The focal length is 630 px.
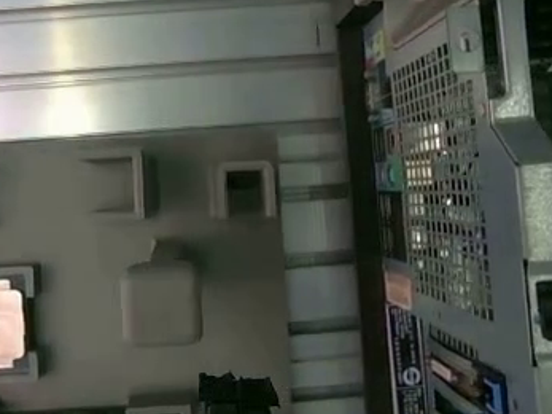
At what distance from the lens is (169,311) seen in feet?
0.747

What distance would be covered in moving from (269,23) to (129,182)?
127 mm

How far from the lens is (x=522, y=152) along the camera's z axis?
8.84 inches

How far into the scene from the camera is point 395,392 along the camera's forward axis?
0.374 metres

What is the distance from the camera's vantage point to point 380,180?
362 mm

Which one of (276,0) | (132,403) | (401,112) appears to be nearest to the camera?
(401,112)

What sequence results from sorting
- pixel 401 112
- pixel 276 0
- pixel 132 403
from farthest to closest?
pixel 276 0 > pixel 132 403 > pixel 401 112

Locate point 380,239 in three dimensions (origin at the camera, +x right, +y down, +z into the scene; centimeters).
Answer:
(5.9, 1.8, 37.0)

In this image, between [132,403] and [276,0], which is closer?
[132,403]

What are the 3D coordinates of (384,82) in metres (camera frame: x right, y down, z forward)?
(0.057, -0.067, 0.342)

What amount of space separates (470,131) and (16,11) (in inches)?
10.45

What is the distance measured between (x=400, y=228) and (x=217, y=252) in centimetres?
10.4

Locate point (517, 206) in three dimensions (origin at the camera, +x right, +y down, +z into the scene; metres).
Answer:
(0.080, -0.001, 0.222)

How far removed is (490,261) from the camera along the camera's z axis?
0.246m

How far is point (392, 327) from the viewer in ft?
1.223

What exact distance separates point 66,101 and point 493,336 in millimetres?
257

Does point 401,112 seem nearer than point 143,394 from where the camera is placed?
Yes

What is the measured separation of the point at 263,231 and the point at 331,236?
42mm

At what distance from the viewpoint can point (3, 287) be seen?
33.9 cm

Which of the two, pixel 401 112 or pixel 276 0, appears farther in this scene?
pixel 276 0

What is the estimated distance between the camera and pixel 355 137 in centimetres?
36.7

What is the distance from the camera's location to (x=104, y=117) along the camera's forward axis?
363 millimetres

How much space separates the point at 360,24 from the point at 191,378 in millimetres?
226
